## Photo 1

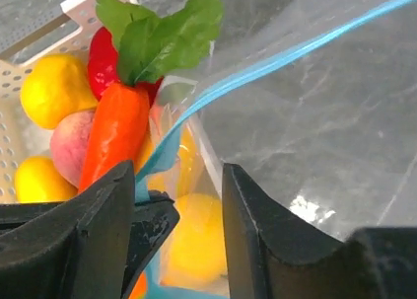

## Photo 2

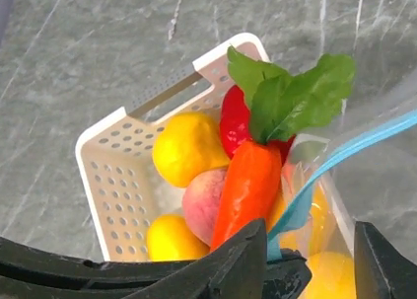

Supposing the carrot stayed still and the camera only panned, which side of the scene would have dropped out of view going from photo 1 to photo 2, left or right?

right

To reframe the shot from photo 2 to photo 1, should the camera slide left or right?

right

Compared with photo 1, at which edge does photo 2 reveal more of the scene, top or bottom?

top

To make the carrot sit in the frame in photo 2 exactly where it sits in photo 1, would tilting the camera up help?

no

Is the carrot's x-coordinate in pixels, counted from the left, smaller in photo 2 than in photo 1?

no

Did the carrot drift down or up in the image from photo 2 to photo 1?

up

